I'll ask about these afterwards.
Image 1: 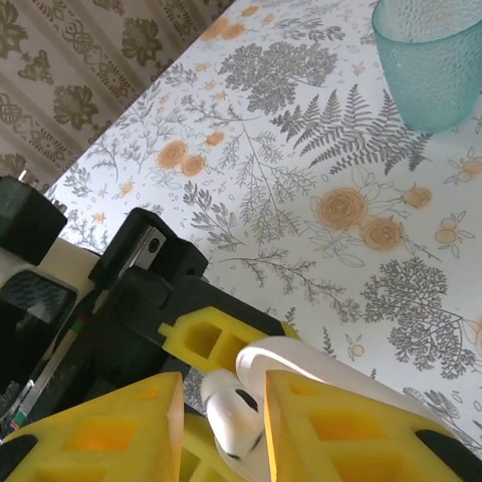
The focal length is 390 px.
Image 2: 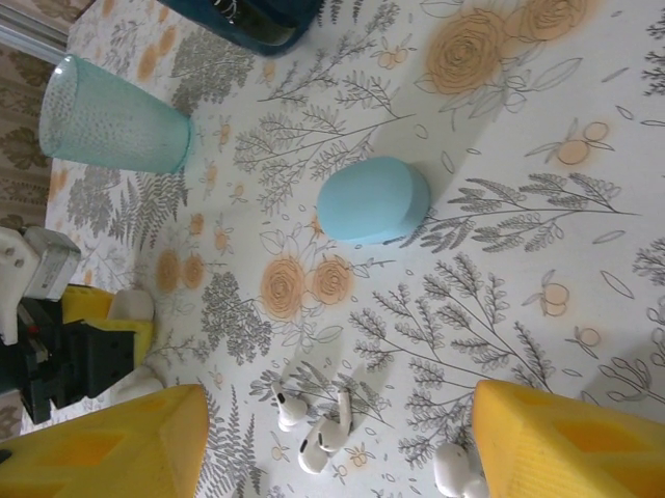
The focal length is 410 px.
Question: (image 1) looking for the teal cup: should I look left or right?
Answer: right

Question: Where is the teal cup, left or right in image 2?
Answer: left

